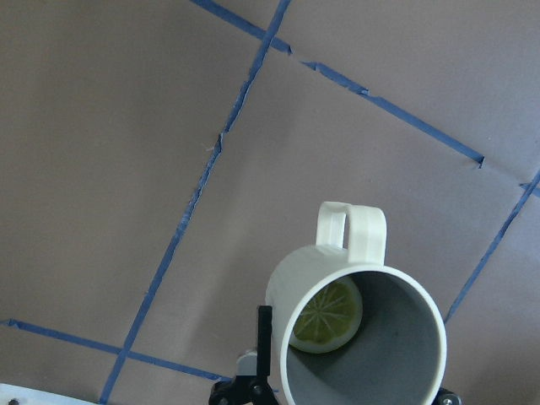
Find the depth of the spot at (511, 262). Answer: Roughly 54.6cm
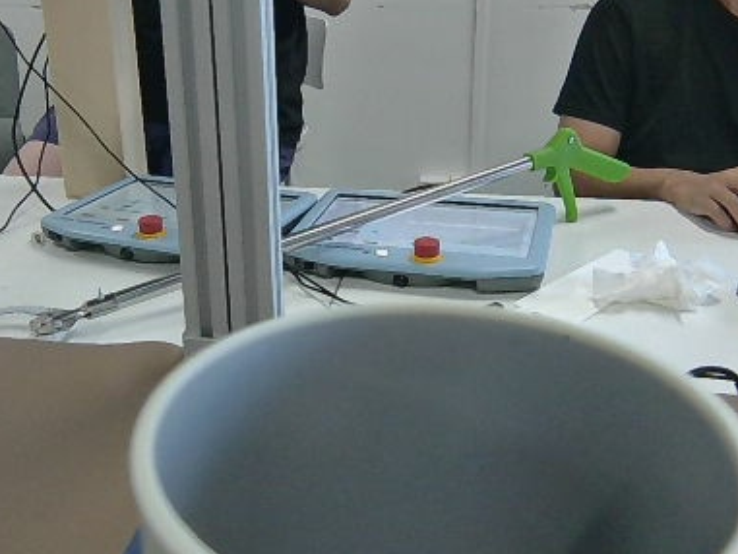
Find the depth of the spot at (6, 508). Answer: Roughly 47.5cm
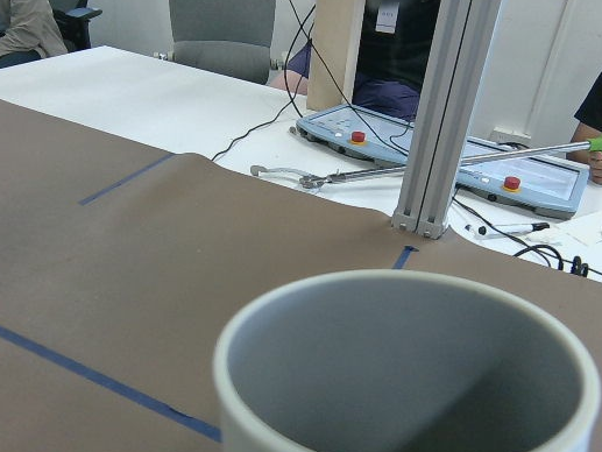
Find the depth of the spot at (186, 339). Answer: Roughly 50.8cm
